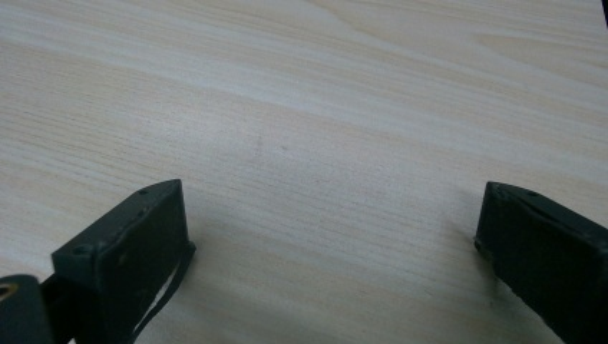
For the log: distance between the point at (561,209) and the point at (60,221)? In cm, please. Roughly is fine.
About 14 centimeters
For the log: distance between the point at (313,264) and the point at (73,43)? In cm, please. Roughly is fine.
About 14 centimeters
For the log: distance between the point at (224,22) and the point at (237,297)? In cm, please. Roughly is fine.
About 12 centimeters
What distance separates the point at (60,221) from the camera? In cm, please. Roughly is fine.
About 10 centimeters
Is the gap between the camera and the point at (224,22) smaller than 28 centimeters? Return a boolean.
True
